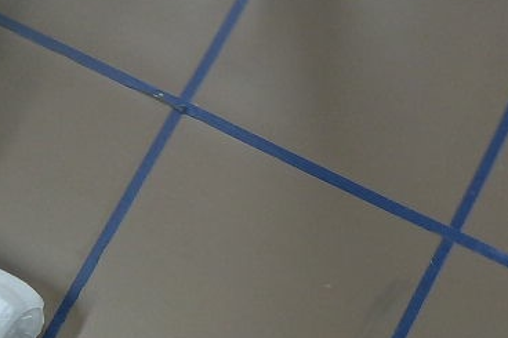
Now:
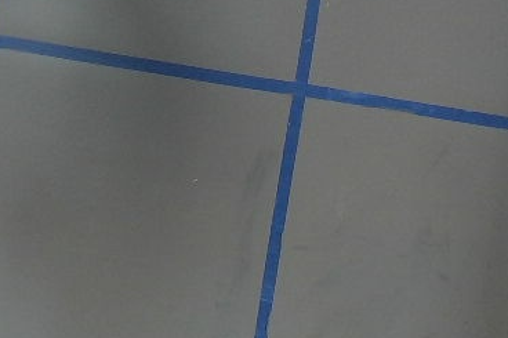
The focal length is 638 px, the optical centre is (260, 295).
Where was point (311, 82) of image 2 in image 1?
[464, 230]
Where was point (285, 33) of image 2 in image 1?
[451, 179]
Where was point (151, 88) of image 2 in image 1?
[314, 192]
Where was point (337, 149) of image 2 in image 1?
[468, 299]
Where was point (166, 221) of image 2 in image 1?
[289, 314]
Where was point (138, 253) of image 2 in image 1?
[255, 334]
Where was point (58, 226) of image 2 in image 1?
[191, 288]
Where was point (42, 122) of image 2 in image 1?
[208, 191]
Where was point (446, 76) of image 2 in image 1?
out of view
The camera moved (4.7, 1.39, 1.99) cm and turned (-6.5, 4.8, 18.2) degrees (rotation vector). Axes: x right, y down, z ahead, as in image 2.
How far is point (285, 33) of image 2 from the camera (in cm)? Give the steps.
Same point in image 1: (451, 179)
Lens distortion: small
Without the rotation = (451, 179) rotated by (6.5, -4.8, -18.2) degrees = (343, 60)
Shift in x = 343 − 285 = 58 px
Pixels from centre = 343 − 260 = 83 px
Depth = (focal length × move right − pixels from centre × move ahead) / shift = (638 × 4.7 − 83 × 1.99) / 58 = (2998.6 − 165.17) / 58 = 2833.43 / 58 = 48.9 cm
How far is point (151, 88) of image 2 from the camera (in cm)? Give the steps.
Same point in image 1: (314, 192)
Lens distortion: small
Without the rotation = (314, 192) rotated by (6.5, -4.8, -18.2) degrees = (215, 114)
Shift in x = 215 − 151 = 64 px
Pixels from centre = 215 − 260 = -45 px
Depth = (focal length × move right − pixels from centre × move ahead) / shift = (638 × 4.7 − (-45) × 1.99) / 64 = (2998.6 − (-89.55)) / 64 = 3088.15 / 64 = 48.3 cm
